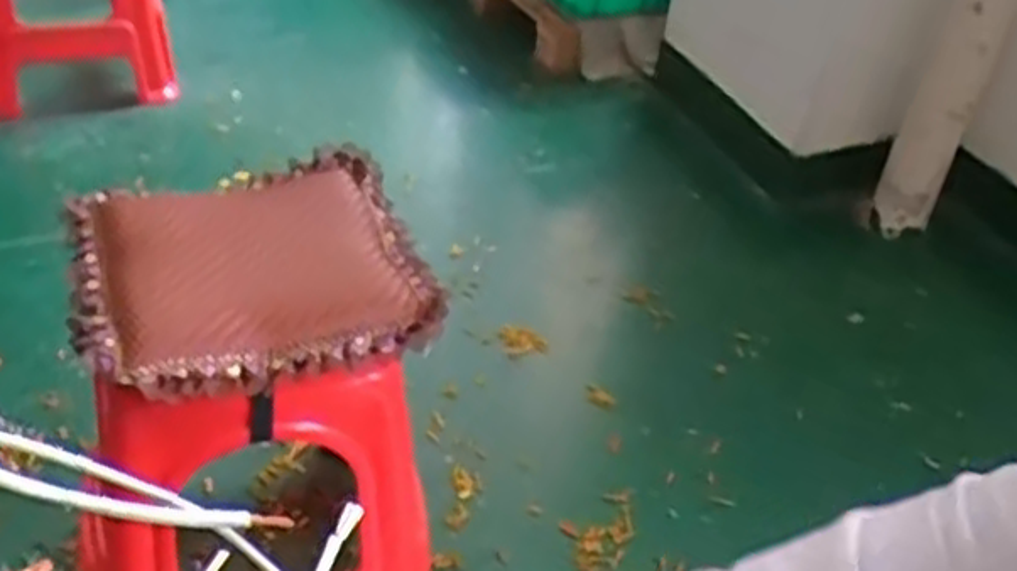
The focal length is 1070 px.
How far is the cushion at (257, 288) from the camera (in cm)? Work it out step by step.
Opposite edges: (70, 339), (430, 269)
Real span ≈ 36.4 cm
Span in the image = sqrt((430 - 70)^2 + (339 - 269)^2) = 367 px
Distance = focal length * real span / span in the image = 1070 * 36.4 / 367 = 106.1 cm
